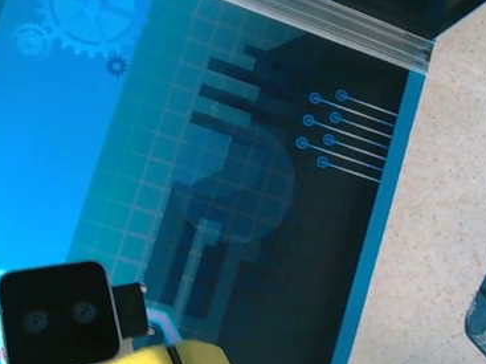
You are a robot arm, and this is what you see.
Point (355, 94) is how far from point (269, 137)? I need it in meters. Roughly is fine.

0.16 meters

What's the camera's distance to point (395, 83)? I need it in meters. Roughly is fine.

0.84 meters

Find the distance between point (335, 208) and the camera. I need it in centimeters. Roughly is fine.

80 centimeters

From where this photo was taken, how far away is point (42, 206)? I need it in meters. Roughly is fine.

0.72 meters

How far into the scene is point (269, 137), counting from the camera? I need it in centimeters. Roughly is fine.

79 centimeters

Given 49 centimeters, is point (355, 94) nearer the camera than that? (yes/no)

No

